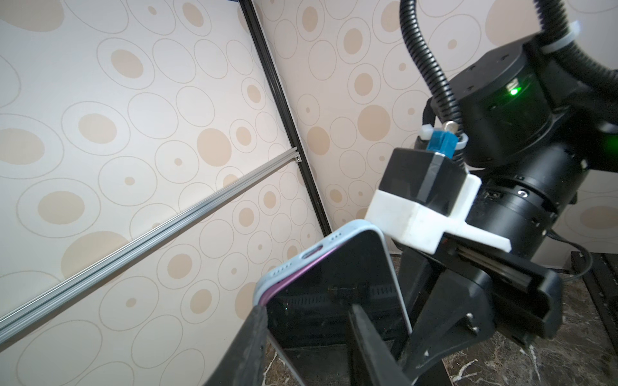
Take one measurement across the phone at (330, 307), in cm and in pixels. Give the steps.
Physical size: about 7.4 cm
Edge pixels: (272, 343), (394, 269)
Size in pixels = sqrt((394 - 272)^2 + (343 - 269)^2) = 143 px
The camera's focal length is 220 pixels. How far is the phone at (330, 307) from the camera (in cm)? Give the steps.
Depth = focal length * physical size / size in pixels = 220 * 7.4 / 143 = 11.4 cm
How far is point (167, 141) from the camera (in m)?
0.552
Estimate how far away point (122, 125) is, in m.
0.486
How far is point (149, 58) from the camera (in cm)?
53.5
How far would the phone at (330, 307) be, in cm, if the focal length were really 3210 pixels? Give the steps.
Depth = focal length * physical size / size in pixels = 3210 * 7.4 / 143 = 166.1 cm
